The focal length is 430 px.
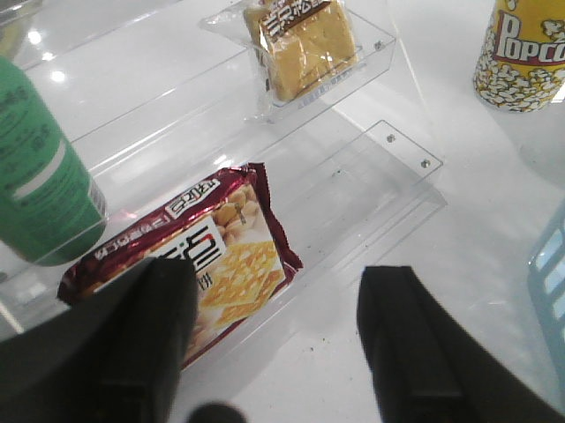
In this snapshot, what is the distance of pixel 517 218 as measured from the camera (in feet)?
1.34

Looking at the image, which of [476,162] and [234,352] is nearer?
[234,352]

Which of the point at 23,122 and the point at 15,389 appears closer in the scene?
the point at 15,389

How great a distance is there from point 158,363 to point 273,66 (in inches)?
10.76

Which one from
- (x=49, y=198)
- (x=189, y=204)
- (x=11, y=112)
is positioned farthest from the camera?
(x=189, y=204)

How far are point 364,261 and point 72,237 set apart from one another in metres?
0.24

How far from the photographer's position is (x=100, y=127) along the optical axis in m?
0.50

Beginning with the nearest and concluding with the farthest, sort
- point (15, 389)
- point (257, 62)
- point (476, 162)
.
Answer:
1. point (15, 389)
2. point (257, 62)
3. point (476, 162)

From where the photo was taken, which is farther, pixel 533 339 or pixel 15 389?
pixel 533 339

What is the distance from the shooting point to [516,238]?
15.59 inches

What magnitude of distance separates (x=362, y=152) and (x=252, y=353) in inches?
9.27

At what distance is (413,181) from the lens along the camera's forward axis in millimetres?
439

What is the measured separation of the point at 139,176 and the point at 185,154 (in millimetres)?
53

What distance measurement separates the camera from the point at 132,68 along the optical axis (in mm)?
561

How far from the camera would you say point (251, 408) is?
0.33 m

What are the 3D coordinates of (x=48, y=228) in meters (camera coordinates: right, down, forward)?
(-0.138, 0.022, 0.257)

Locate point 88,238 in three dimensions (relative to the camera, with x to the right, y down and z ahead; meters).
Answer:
(-0.121, 0.029, 0.272)

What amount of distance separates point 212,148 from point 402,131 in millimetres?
210

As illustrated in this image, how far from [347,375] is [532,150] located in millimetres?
304

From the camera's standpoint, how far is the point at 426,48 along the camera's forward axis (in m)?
0.56

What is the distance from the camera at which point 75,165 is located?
0.858 ft

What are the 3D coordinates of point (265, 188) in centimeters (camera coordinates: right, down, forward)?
(-1.3, -0.3, 30.3)

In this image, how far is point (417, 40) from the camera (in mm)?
569
